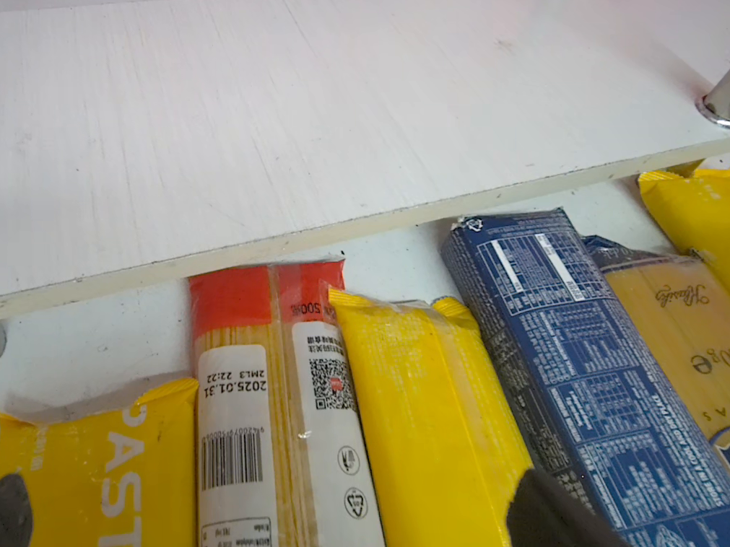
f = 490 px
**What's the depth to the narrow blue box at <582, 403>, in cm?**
The camera is 25.4 cm from the narrow blue box at <582, 403>.

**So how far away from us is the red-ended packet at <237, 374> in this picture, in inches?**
Roughly 8.8 in from the viewpoint.

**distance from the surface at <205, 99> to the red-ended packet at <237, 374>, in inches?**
Best guess: 5.6 in.

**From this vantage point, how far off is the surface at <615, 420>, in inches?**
Approximately 10.0 in.

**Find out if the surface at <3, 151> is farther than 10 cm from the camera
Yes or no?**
Yes.

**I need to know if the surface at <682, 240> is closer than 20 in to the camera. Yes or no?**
Yes.

